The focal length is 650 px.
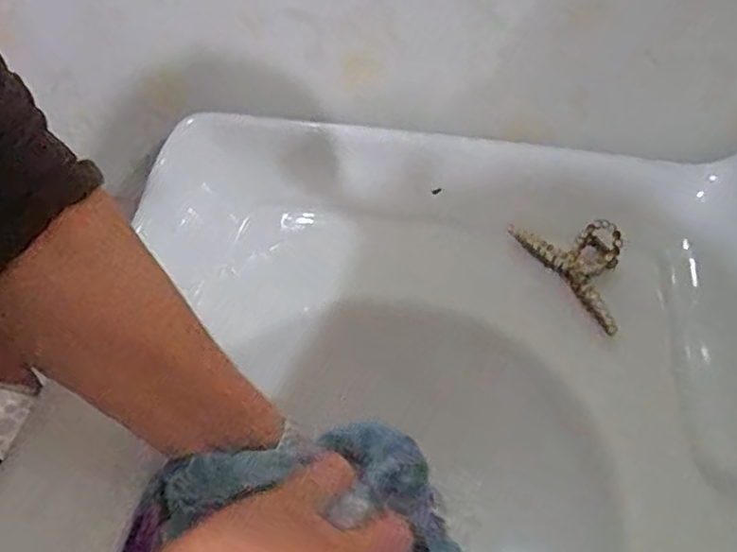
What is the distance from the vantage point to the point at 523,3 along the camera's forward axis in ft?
1.489

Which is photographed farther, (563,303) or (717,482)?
(563,303)

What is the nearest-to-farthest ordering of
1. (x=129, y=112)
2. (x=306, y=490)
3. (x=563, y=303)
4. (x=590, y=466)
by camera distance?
(x=306, y=490) < (x=590, y=466) < (x=563, y=303) < (x=129, y=112)

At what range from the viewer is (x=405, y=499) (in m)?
0.348

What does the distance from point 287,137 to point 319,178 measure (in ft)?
0.139

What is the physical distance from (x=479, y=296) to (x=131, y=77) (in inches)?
13.53

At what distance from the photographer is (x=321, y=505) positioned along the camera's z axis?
1.062ft

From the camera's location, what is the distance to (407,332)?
1.682ft

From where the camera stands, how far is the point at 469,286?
0.506m

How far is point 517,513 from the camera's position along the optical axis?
1.499ft

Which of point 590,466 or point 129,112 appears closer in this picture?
point 590,466

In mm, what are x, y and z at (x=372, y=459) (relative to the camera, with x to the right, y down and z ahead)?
(2, 99, 353)

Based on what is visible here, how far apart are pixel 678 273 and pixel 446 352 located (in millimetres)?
177

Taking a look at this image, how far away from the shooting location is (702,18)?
0.528 metres

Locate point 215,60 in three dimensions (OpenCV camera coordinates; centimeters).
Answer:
(-12.5, -17.7, 53.6)

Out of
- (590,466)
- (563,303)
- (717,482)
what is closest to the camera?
(717,482)

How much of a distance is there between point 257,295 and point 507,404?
0.698ft

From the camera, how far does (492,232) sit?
516 mm

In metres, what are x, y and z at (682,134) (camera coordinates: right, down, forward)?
(0.255, -0.115, 0.531)

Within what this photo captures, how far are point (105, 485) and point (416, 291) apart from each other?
25.8 cm

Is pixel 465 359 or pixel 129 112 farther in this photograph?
pixel 129 112

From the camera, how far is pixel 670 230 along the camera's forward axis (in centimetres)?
49.0

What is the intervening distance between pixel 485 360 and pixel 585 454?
9.3 cm
